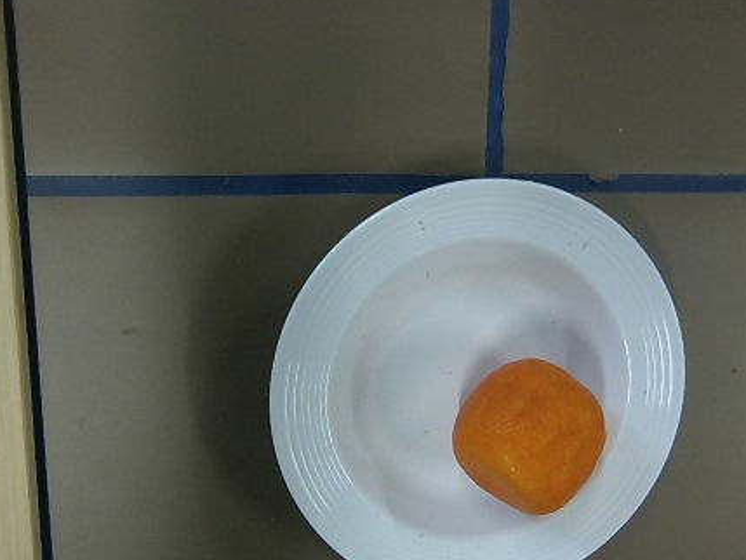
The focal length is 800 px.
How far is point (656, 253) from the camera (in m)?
0.459
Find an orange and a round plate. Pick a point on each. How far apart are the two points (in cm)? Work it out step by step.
Orange: at (529, 428), depth ~ 40.2 cm
Round plate: at (475, 275), depth ~ 42.8 cm
Offset in the image plane ~ 8.1 cm
Depth offset = 42.8 - 40.2 = 2.6 cm
Total distance = sqrt(offset in the image plane**2 + depth offset**2) = sqrt(8.1**2 + 2.6**2) = 8.5 cm
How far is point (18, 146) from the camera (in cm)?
39.2
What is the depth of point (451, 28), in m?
0.417
